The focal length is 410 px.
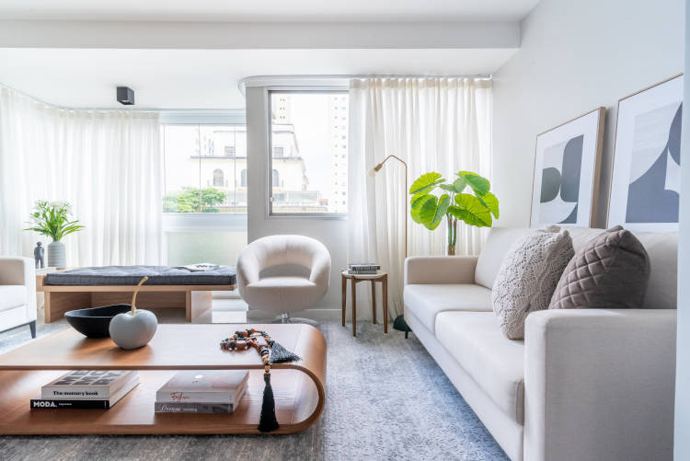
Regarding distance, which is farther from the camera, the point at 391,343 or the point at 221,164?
the point at 221,164

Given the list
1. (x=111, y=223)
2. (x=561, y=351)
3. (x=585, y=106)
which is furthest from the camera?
(x=111, y=223)

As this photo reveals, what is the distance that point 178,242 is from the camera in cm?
523

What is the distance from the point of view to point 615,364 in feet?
3.94

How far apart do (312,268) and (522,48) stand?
2.55m

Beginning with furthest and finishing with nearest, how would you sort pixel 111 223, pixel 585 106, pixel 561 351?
pixel 111 223
pixel 585 106
pixel 561 351

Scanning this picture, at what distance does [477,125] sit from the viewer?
157 inches

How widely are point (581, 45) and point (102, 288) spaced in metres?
4.23

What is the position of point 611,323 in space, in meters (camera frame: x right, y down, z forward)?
(0.79, 0.27, 1.21)

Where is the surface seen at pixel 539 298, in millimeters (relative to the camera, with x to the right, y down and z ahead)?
(755, 264, 1581)

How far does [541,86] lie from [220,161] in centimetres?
380

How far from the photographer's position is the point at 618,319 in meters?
1.21

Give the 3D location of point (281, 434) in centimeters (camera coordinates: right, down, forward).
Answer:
(-27, 87, 174)

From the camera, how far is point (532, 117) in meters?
3.15

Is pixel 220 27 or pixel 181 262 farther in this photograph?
pixel 181 262

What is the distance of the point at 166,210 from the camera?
5266 mm

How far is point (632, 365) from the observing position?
3.97 ft

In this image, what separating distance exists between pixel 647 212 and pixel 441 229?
212 centimetres

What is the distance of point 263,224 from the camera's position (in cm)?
412

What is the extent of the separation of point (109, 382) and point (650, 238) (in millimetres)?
2349

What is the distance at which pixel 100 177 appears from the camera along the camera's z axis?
4969 millimetres

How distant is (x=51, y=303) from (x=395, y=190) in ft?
11.1
